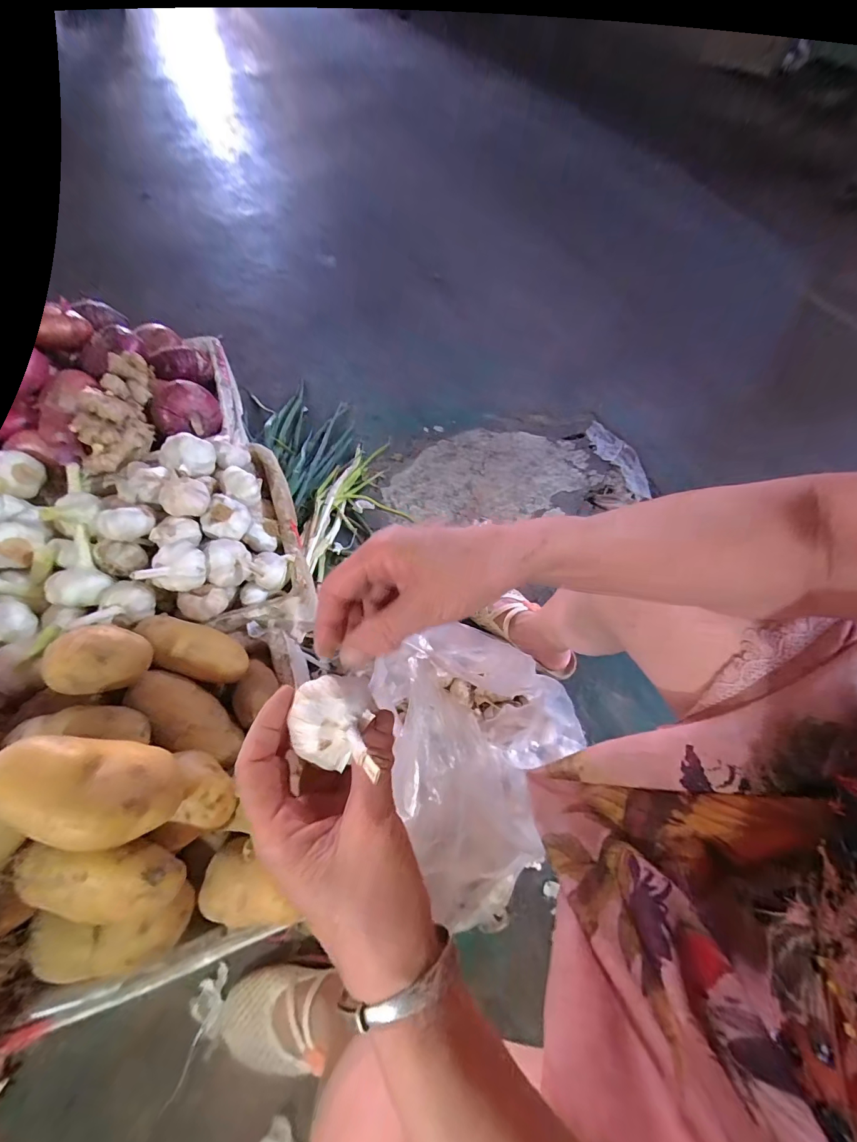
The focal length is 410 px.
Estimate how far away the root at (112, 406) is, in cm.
59.5
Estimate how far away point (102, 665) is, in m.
0.361
